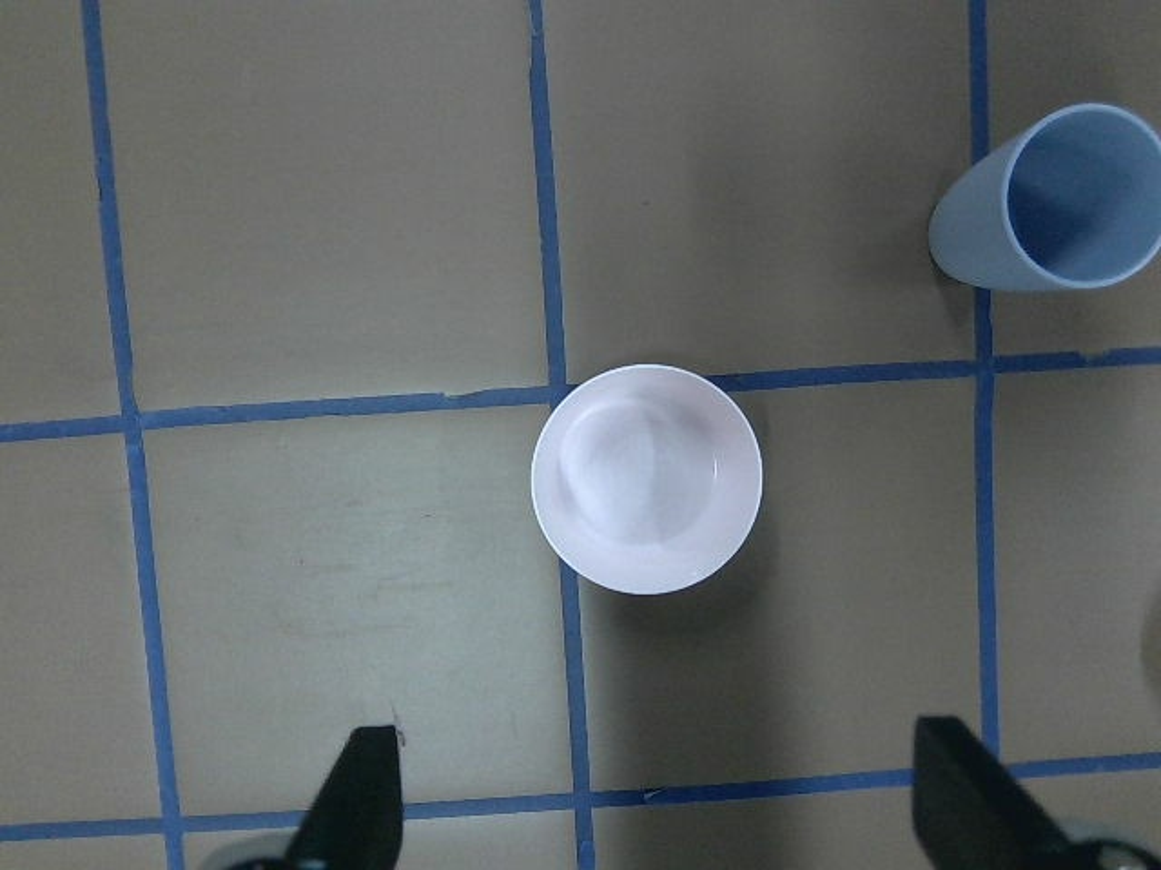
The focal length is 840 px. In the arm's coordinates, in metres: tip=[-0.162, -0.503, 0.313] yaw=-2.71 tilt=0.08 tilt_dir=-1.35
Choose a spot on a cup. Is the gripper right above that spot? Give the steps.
Cup: pixel (1058, 212)
Going straight down, the gripper lands at: (603, 520)
Gap right in the image ≈ 0.237 m
Gap up in the image ≈ 0.158 m
Image right, in the arm's axes = (cos(yaw), sin(yaw)) = (cos(-2.71), sin(-2.71)) = (-0.908, -0.418)
Image up, in the arm's axes = (-sin(yaw), cos(yaw)) = (0.418, -0.908)
Move = gap right × image right + gap up × image up = 0.237 × (-0.908, -0.418) + 0.158 × (0.418, -0.908) = (-0.149, -0.243) m
Target = tip + move = (-0.162, -0.503) + (-0.149, -0.243) = (-0.311, -0.746) m
Length of the move = √((-0.149)² + (-0.243)²) = 0.285 m
Lined up (within 0.02 m)? 0.285 ≥ 0.02, so no
